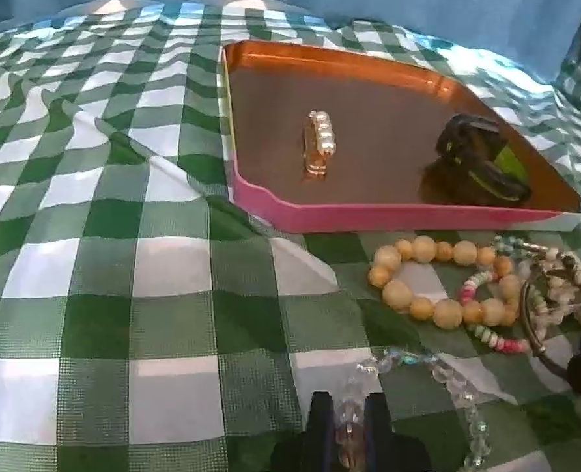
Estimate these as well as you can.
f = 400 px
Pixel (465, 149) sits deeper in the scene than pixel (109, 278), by 8 centimeters.
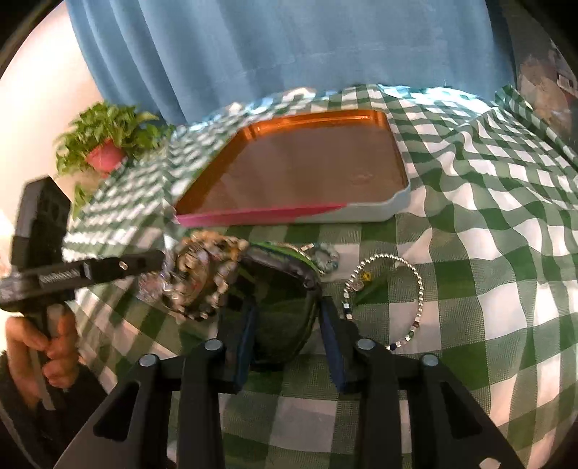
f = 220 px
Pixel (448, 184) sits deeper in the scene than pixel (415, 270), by 4 centimeters.
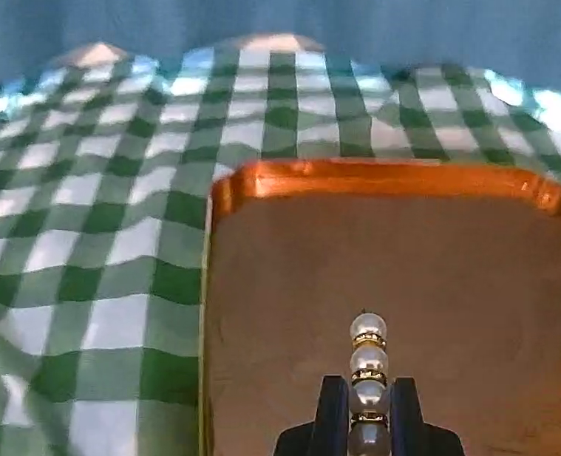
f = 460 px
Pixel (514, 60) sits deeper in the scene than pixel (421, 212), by 11 centimeters.
